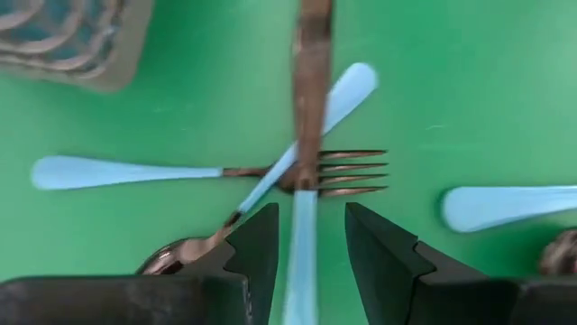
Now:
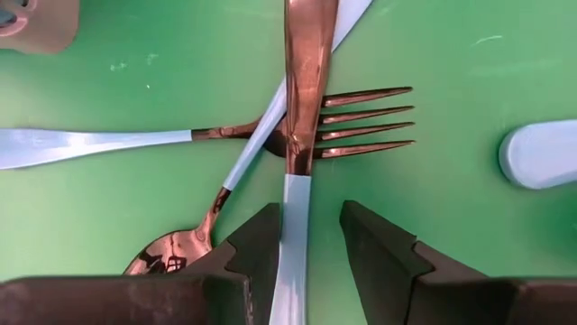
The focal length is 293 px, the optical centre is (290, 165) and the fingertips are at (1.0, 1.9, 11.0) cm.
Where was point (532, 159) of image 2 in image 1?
[461, 209]
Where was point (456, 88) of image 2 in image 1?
[414, 156]
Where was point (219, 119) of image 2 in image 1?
[240, 162]
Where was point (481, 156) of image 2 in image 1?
[428, 206]
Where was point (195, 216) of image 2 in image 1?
[208, 231]
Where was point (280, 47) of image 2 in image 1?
[289, 109]
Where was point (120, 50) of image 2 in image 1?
[162, 96]
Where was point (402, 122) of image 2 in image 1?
[379, 173]
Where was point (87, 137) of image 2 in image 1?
[132, 167]
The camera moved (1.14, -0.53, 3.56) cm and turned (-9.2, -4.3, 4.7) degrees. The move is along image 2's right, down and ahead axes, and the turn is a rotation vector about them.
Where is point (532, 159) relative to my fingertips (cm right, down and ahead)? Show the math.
Match in image 1: (461, 209)
Lens distortion: small
Without the rotation = (461, 209) rotated by (9.2, 4.3, -4.7) degrees = (492, 147)
Shift in x = 492 - 532 = -40 px
Pixels from centre = 492 - 290 = 202 px
Depth = (focal length * move right - pixels from centre * move ahead) / shift = (293 * 1.14 - 202 * 3.56) / (-40) = (334.02 - 719.12) / (-40) = -385.1 / (-40) = 9.6 cm
Right of the camera = (x - centre x) * depth / focal length = (532 - 290) * 9.6 / 293 = 7.9 cm
Down from the camera = (y - centre y) * depth / focal length = (159 - 165) * 9.6 / 293 = -0.2 cm
From the fingertips = (right, down, depth) - fingertips = (7.9, -0.2, 9.6) - (1.0, 1.9, 11.0) = (6.9, -2.1, -1.4) cm
Between the fingers? no
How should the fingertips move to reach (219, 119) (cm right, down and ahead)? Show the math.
Match in image 1: (240, 162)
Lens distortion: small
Without the rotation = (240, 162) rotated by (9.2, 4.3, -4.7) degrees = (260, 118)
Shift in x = 260 - 219 = 41 px
Pixels from centre = 260 - 290 = -30 px
Depth = (focal length * move right - pixels from centre * move ahead) / shift = (293 * 1.14 - (-30) * 3.56) / 41 = (334.02 - (-106.8)) / 41 = 440.82 / 41 = 10.8 cm
Right of the camera = (x - centre x) * depth / focal length = (219 - 290) * 10.8 / 293 = -2.6 cm
Down from the camera = (y - centre y) * depth / focal length = (119 - 165) * 10.8 / 293 = -1.7 cm
From the fingertips = (right, down, depth) - fingertips = (-2.6, -1.7, 10.8) - (1.0, 1.9, 11.0) = (-3.6, -3.6, -0.2) cm
Between the fingers? no
